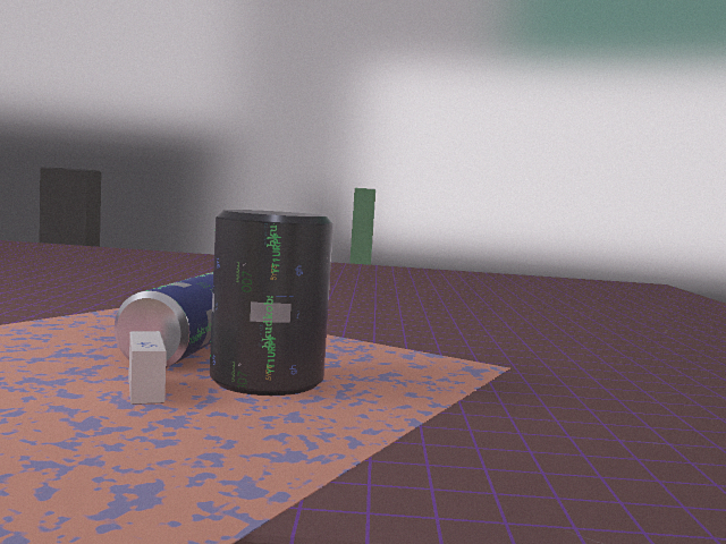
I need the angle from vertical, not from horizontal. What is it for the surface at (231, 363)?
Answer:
Roughly 0 deg
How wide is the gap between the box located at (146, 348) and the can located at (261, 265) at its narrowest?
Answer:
Roughly 3.0 cm
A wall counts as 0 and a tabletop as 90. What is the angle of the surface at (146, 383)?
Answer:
Roughly 0 deg
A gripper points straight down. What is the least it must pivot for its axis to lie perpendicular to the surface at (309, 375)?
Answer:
Roughly 90 deg
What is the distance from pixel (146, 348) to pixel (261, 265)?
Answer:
Roughly 8.0 cm
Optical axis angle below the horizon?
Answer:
Roughly 7 deg
